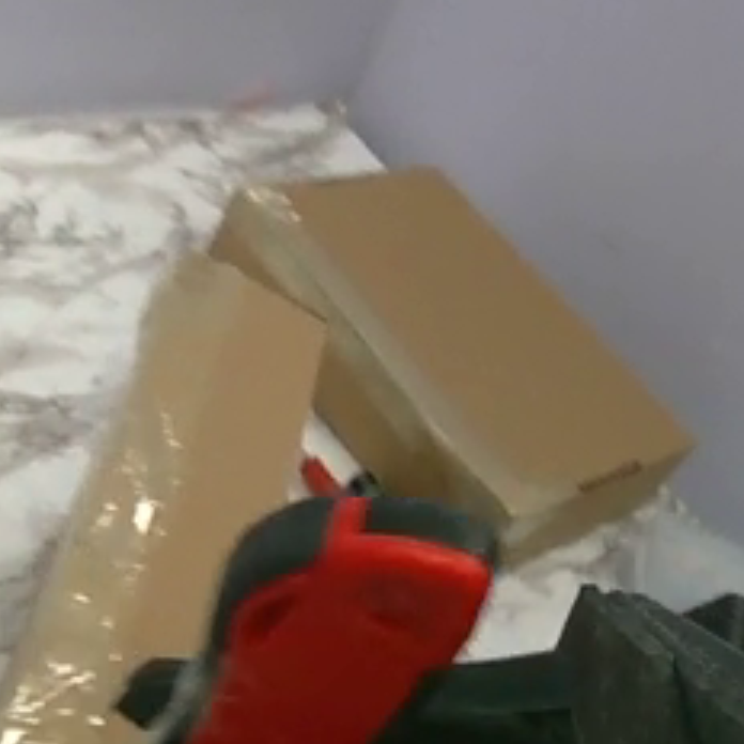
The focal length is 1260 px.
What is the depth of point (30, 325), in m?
0.689
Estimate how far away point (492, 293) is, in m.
0.778
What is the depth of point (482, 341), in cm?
74.0
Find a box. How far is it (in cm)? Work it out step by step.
Pixel: (473, 389)
Edges: (276, 187), (598, 522)
Span in pixels = sqrt((598 - 276)^2 + (522 - 187)^2) = 465 px
Actual span ≈ 27.4 cm
Depth = focal length * actual span / span in pixels = 1260 * 27.4 / 465 = 74.2 cm
